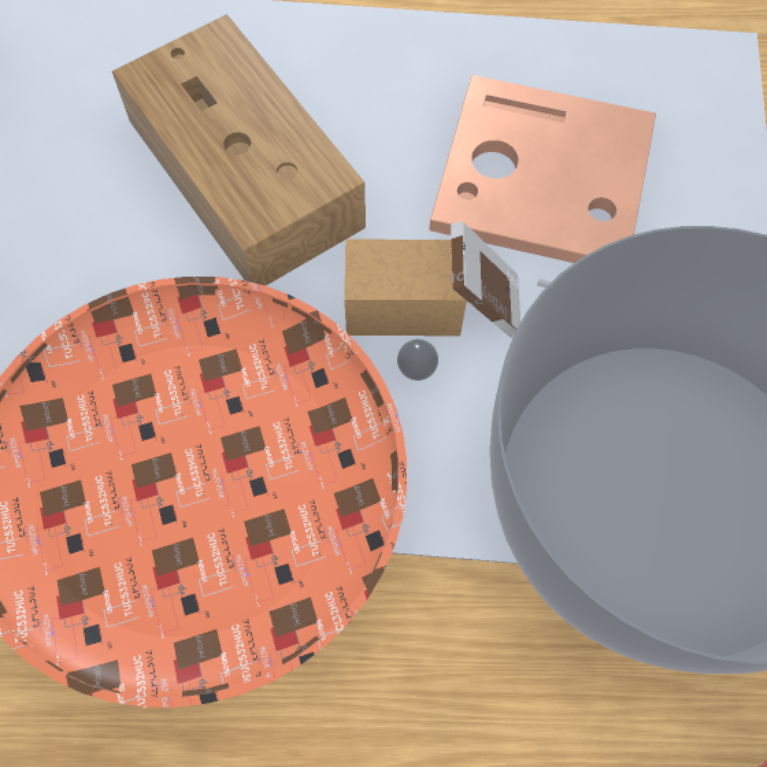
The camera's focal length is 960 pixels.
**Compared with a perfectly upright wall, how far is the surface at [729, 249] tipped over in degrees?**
1

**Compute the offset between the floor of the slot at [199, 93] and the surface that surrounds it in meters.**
0.02

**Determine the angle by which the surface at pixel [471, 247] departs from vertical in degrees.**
34

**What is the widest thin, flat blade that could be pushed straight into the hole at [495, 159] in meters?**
0.03

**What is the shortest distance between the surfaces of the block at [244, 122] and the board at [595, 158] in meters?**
0.04

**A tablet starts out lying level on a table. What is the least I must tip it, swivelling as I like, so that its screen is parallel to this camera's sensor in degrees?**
24

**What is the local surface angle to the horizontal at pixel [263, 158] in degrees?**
0

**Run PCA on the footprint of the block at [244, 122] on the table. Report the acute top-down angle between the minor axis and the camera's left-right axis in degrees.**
36

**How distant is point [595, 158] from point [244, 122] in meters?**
0.24

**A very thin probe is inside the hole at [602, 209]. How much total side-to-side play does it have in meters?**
0.02

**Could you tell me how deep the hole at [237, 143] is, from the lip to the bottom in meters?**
0.01

